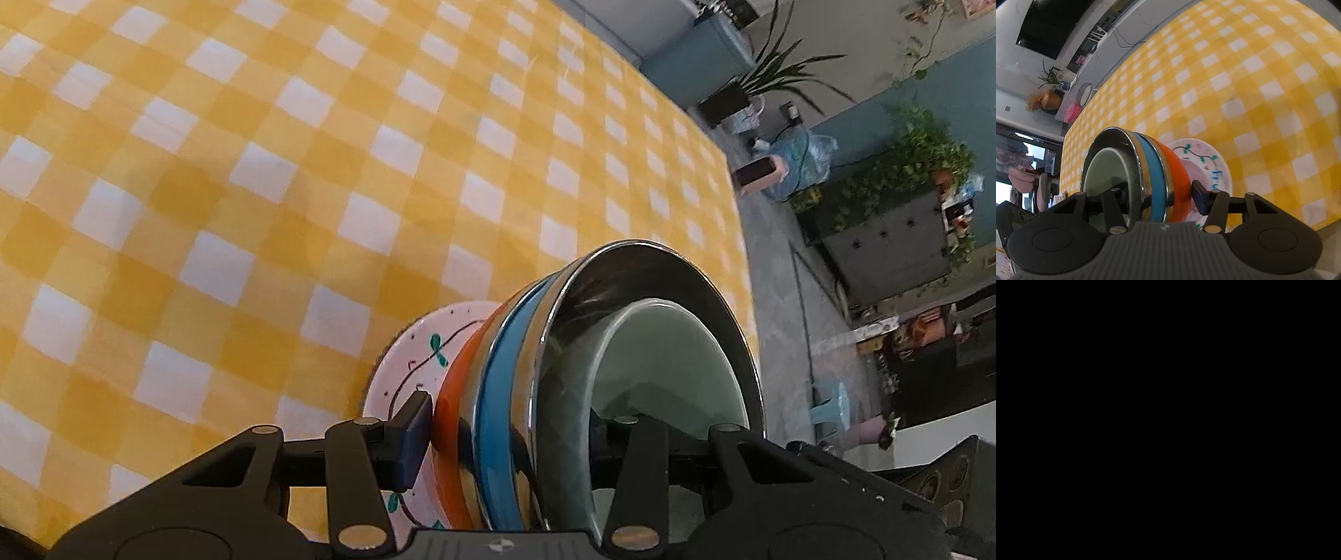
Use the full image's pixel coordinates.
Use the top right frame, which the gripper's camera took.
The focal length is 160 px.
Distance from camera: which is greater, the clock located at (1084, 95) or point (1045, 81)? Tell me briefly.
Point (1045, 81).

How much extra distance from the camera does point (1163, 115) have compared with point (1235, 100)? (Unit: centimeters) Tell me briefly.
9.2 cm.

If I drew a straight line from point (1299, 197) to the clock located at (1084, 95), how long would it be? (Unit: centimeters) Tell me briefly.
Somewhere around 184.6 cm.

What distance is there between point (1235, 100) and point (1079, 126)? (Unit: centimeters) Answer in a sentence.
That's roughly 68.3 cm.

